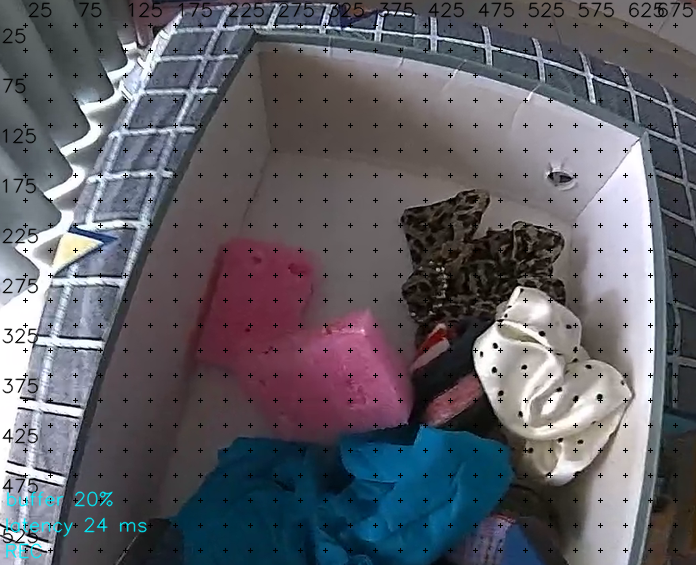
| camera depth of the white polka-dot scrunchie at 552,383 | 17.5 centimetres. |
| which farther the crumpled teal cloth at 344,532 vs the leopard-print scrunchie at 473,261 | The leopard-print scrunchie. |
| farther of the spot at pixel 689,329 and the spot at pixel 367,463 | The spot at pixel 689,329. |
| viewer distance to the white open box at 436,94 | 23.5 centimetres. |
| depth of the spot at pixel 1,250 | 73.4 centimetres. |
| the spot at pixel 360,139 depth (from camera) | 27.8 centimetres. |
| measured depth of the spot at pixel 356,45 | 21.9 centimetres. |
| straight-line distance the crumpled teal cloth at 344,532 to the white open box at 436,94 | 20.8 centimetres. |
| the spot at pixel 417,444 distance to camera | 16.8 centimetres. |
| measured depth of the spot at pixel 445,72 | 22.2 centimetres. |
